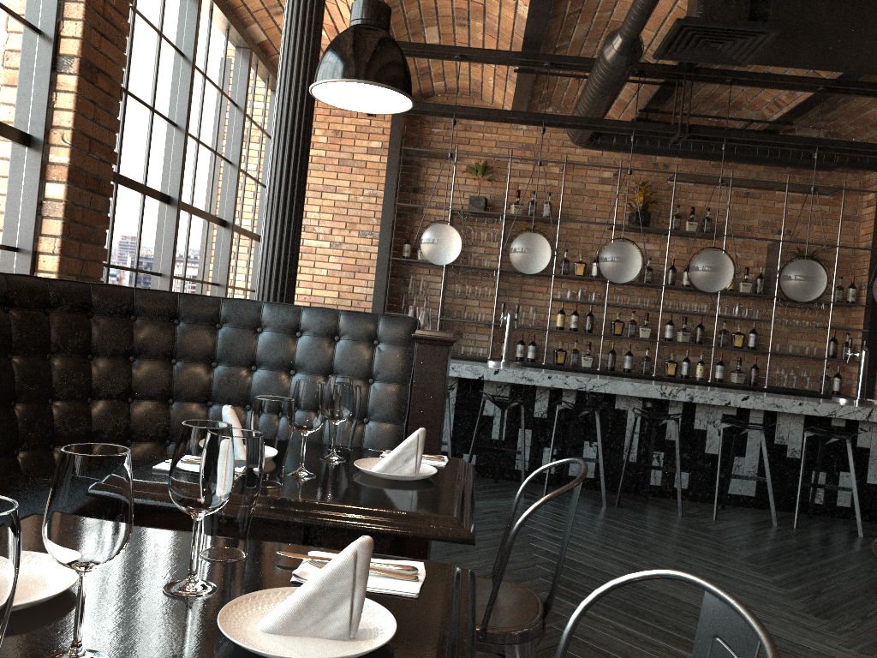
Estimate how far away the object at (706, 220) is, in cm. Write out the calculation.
Endpoints: (707, 207), (706, 233)
Real size ~ 27.1 cm
Size in the image = sqrt((707 - 706)**2 + (233 - 207)**2) = 26 px
Focal length ~ 760 px
Distance = focal length * real size / size in the image = 760 * 27.1 / 26 = 792.2 cm
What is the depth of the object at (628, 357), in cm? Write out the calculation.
Endpoints: (630, 345), (627, 373)
Real size ~ 29.3 cm
Size in the image = sqrt((630 - 627)**2 + (373 - 345)**2) = 28 px
Distance = focal length * real size / size in the image = 760 * 29.3 / 28 = 795.3 cm
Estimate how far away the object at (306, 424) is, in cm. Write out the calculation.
Endpoints: (306, 379), (306, 479)
Real size ~ 25.8 cm
Size in the image = 479 - 379 = 100 px
Distance = focal length * real size / size in the image = 760 * 25.8 / 100 = 196.1 cm
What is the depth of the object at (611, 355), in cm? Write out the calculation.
Endpoints: (612, 343), (610, 371)
Real size ~ 29.9 cm
Size in the image = sqrt((612 - 610)**2 + (371 - 343)**2) = 28 px
Distance = focal length * real size / size in the image = 760 * 29.9 / 28 = 811.6 cm
